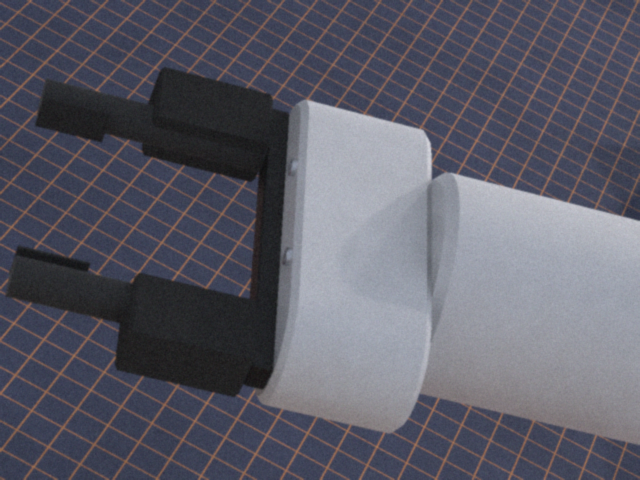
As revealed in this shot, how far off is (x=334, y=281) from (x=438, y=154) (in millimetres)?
361

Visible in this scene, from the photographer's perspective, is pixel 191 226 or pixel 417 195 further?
pixel 191 226

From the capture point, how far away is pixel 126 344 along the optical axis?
58.9 centimetres

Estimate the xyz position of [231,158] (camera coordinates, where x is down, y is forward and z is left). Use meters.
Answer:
(-0.023, 0.650, 0.025)

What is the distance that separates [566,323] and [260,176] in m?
0.098

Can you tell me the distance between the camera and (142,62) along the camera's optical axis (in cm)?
92.9

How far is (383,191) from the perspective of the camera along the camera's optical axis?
2.076 feet

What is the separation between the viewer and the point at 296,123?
0.649 metres

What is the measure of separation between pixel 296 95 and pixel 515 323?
35.3cm

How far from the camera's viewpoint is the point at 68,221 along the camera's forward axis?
829mm

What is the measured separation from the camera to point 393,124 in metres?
0.656

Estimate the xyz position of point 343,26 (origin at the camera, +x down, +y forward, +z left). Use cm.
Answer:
(-9.4, 101.2, -1.0)

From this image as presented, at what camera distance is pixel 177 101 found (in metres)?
0.646

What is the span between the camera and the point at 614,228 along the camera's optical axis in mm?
635

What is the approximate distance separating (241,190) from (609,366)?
0.949ft

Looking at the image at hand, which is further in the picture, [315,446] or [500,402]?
[315,446]

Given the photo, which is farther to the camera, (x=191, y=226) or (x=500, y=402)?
(x=191, y=226)

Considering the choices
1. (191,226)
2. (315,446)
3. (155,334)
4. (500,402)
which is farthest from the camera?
(191,226)

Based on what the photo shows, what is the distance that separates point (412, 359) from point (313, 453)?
188mm

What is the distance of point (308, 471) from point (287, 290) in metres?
0.180

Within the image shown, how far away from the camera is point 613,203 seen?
0.981m

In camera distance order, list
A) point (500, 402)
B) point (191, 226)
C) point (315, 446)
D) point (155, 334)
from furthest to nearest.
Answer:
point (191, 226) → point (315, 446) → point (500, 402) → point (155, 334)

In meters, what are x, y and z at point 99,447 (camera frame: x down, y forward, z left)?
(0.067, 0.743, 0.071)
